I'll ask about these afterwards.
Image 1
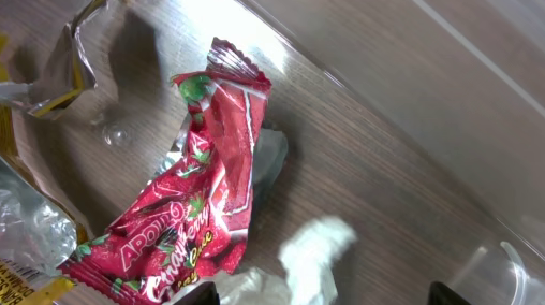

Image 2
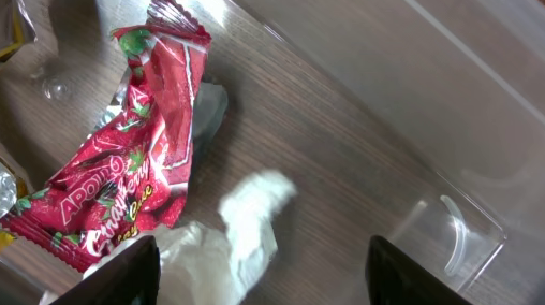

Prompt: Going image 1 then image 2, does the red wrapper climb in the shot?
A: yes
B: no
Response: A

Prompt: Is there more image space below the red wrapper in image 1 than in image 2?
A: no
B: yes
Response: A

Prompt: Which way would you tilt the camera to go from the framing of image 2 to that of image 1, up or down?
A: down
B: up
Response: B

